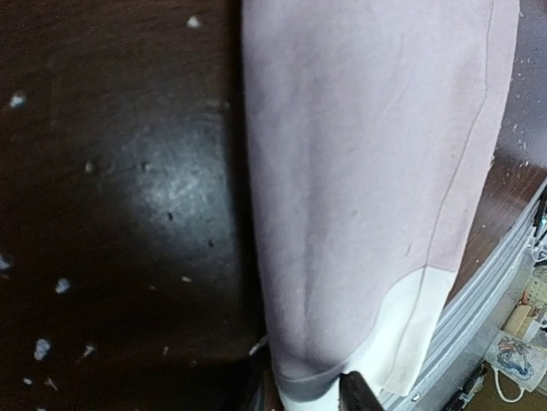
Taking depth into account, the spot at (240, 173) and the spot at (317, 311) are 3.9 cm apart.
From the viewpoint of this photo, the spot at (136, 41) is 4.5 cm away.
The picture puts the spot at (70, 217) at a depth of 4.9 cm.
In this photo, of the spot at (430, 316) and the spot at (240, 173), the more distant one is the spot at (430, 316).
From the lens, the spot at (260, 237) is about 6.9 cm away.
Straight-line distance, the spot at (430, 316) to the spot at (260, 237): 10.0 cm.
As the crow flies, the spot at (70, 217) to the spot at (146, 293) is 2.2 cm.
